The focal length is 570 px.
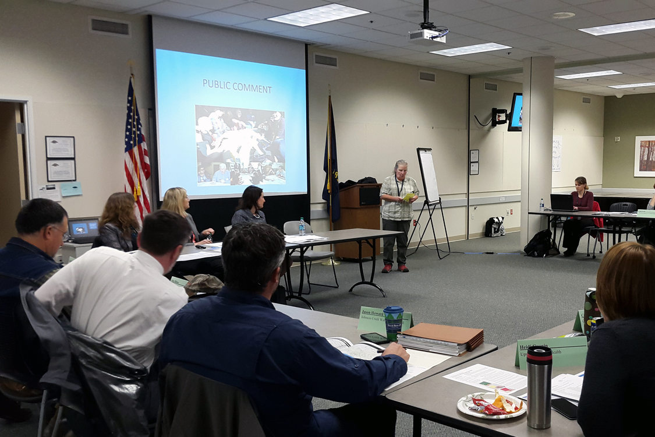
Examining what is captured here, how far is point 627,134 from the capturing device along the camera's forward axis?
48.3ft

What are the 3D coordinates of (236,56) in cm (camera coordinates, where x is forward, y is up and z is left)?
(725, 206, 116)

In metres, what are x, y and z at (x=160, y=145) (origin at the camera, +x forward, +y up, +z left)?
(6.57, 0.84, 1.92)

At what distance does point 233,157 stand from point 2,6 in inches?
117

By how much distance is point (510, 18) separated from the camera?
6949 millimetres

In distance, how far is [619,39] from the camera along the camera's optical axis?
27.1 feet

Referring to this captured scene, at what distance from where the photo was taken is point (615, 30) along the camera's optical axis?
774cm

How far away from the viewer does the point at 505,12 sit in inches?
262

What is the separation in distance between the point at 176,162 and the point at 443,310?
350 centimetres

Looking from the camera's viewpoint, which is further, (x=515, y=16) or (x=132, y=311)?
(x=515, y=16)

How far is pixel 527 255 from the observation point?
9258 millimetres

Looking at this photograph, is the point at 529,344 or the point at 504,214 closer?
the point at 529,344

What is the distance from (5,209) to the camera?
6012mm

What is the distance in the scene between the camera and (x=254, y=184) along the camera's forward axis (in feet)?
24.9

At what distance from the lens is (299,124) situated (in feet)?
26.4

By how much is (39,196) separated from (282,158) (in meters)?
3.19

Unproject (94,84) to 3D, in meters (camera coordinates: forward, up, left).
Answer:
(6.10, 1.44, 2.50)

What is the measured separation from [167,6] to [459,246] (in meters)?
6.55

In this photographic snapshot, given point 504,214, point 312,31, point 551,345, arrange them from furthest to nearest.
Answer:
1. point 504,214
2. point 312,31
3. point 551,345

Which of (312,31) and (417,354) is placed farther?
(312,31)

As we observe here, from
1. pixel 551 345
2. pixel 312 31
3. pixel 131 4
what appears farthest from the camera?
pixel 312 31

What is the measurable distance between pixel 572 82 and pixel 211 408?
12611mm

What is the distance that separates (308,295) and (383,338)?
13.5 ft
